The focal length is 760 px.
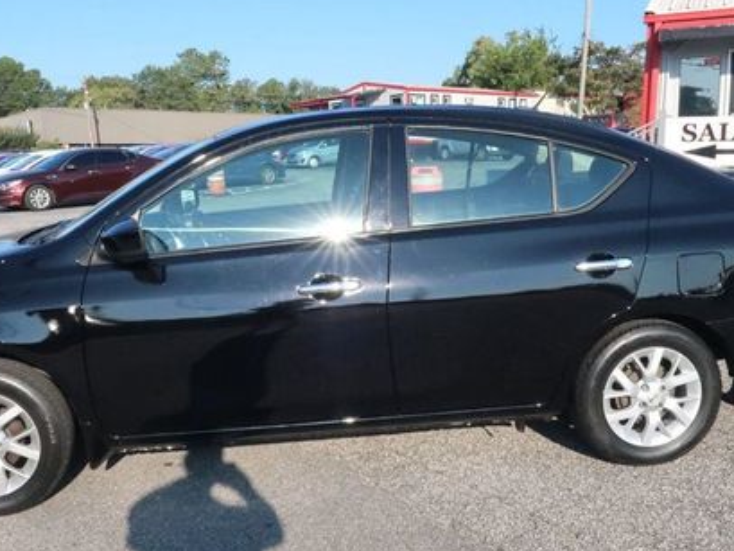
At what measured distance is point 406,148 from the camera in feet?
11.5

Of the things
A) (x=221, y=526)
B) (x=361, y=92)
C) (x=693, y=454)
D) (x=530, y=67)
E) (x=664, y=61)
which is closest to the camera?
(x=221, y=526)

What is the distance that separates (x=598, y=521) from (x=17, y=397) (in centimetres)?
251

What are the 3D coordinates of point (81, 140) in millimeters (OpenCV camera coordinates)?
(-23328, -10977, 61609)

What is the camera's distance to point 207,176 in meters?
3.47

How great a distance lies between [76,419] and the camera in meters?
3.29

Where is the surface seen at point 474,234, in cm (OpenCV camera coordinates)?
(49, -19, 346)

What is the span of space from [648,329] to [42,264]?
2773mm

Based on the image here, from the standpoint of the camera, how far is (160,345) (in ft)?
10.6

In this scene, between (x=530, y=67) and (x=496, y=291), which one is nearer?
(x=496, y=291)

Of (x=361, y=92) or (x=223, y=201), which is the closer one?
(x=223, y=201)

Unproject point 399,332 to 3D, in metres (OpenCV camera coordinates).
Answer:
(0.14, 0.26, 3.36)

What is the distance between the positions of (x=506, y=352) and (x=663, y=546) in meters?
1.01

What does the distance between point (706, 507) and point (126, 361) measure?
8.39ft

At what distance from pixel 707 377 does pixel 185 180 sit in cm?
262

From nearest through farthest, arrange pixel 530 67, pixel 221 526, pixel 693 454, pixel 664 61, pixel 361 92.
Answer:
pixel 221 526
pixel 693 454
pixel 664 61
pixel 361 92
pixel 530 67

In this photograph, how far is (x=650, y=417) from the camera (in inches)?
142

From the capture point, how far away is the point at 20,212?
1901 cm

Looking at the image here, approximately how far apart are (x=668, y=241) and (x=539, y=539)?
4.97 feet

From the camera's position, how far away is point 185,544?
302 cm

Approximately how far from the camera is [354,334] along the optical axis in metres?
3.33

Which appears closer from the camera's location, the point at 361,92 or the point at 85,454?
the point at 85,454

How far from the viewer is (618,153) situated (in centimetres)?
368
